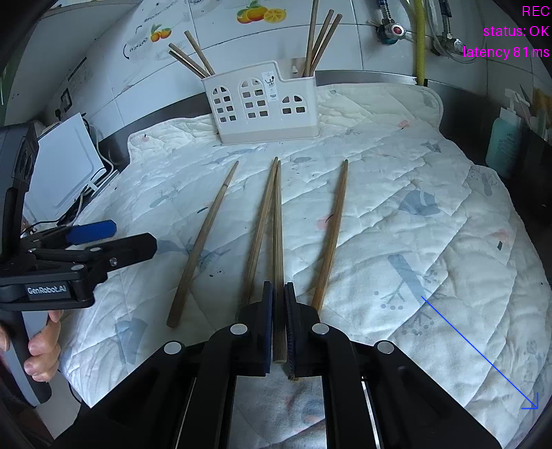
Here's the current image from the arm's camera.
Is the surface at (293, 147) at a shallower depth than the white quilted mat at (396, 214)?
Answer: No.
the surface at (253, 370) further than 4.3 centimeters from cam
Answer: Yes.
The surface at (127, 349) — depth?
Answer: Approximately 11.6 centimeters.
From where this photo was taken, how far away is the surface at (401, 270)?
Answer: Approximately 12.6 centimeters.
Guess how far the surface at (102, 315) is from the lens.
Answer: Approximately 14.1 centimeters.
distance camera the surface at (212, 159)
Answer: Approximately 33.5 centimeters.
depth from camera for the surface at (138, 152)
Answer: Approximately 48.3 centimeters.
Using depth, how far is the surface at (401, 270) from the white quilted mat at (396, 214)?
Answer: Approximately 6.2 centimeters.
